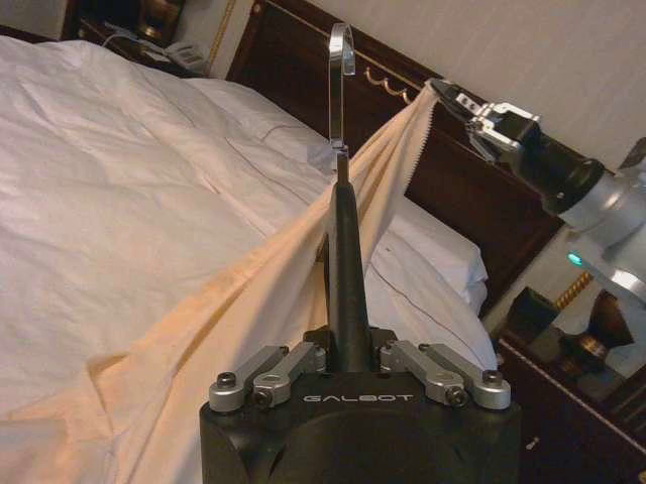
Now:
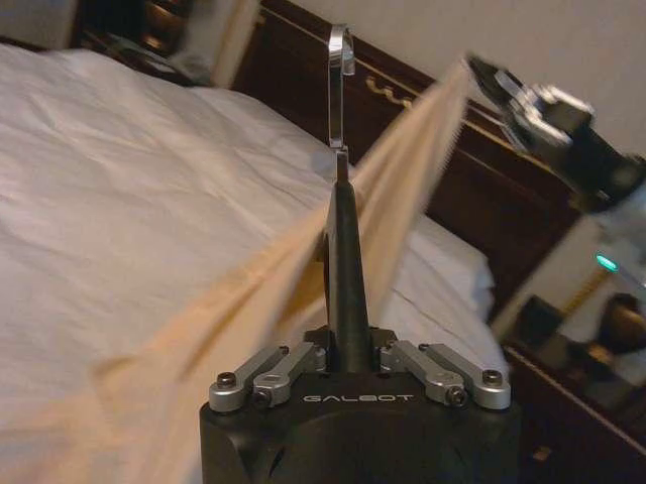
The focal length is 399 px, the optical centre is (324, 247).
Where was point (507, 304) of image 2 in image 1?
[500, 296]
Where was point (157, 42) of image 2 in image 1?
[154, 31]
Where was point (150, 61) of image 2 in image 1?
[147, 50]
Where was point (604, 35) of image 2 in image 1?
[602, 27]
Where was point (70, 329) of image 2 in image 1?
[62, 322]
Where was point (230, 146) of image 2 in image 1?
[225, 138]
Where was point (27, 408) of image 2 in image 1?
[20, 401]
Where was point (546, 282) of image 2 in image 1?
[540, 274]
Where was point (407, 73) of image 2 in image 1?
[404, 64]
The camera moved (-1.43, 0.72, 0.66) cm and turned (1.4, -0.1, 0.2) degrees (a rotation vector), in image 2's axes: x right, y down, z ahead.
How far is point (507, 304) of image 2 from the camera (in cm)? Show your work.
Same point in image 1: (500, 296)
Lens distortion: small
Corrected for the turn = (500, 296) rotated by (-1.4, 0.1, -0.2) degrees = (502, 305)
Disparity in x = 502 - 507 = -5 px, too small to triangulate
Estimated depth ≈ 180.9 cm
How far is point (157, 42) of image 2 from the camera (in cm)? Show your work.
Same point in image 1: (154, 31)
Lens distortion: small
Corrected for the turn = (154, 31) rotated by (-1.4, 0.1, -0.2) degrees = (156, 44)
Disparity in y = 44 - 42 = 2 px, too small to triangulate
Estimated depth ≈ 235.5 cm
